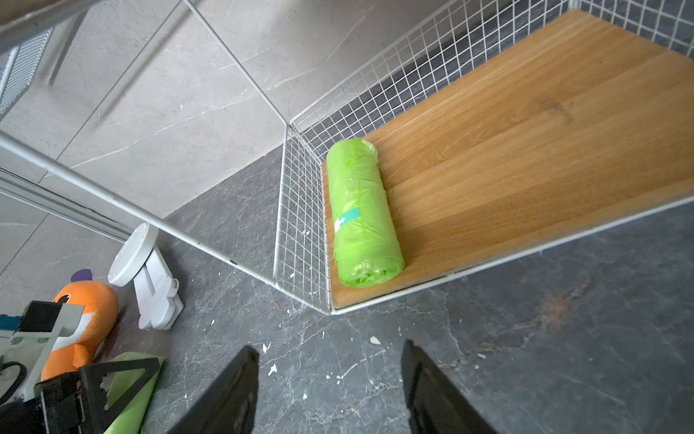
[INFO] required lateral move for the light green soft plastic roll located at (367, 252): right
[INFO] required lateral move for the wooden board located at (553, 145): right
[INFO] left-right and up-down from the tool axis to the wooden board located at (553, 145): 16.2 centimeters right, then 5.2 centimeters up
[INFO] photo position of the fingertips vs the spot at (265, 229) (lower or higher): lower
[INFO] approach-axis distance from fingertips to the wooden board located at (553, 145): 12.3 centimeters
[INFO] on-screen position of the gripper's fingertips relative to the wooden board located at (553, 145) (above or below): below
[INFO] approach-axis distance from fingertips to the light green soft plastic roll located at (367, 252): 8.6 centimeters
